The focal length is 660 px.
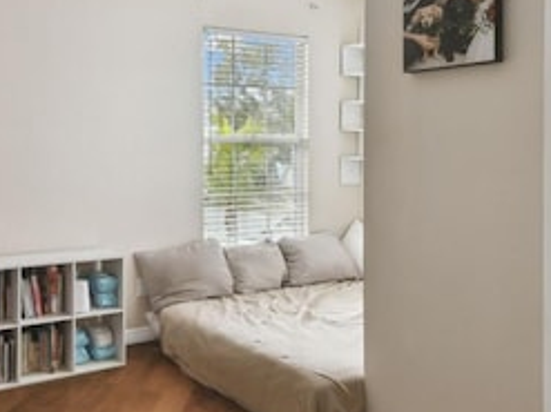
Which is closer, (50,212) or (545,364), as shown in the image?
(545,364)

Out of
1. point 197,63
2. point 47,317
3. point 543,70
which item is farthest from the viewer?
point 197,63

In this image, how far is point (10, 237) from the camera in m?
3.53

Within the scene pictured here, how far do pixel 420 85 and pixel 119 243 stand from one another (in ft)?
6.97

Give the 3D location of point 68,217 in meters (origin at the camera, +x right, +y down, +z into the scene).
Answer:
(-1.21, 0.07, 3.75)

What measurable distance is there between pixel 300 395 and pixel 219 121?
6.74 ft

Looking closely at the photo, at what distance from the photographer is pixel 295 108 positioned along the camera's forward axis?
191 inches

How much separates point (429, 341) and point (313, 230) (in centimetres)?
234

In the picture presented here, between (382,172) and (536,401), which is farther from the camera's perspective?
(382,172)

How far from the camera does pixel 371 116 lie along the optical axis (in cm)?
285

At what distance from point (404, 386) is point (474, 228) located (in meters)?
0.72

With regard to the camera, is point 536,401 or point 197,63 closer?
point 536,401

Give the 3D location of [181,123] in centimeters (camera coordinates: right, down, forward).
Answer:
(-61, -53, 420)

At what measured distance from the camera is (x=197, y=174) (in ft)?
14.1

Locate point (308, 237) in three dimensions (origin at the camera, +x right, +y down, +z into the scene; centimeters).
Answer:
(20, 20, 478)

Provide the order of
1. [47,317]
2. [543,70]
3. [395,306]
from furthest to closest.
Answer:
[47,317] → [395,306] → [543,70]

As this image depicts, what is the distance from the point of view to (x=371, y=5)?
280cm

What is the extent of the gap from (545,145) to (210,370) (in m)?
1.93

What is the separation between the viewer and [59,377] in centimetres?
348

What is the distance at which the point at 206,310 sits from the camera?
3792 millimetres

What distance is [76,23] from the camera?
3.65 metres

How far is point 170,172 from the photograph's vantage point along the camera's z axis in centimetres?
417

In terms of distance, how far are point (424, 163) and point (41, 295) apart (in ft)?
6.83
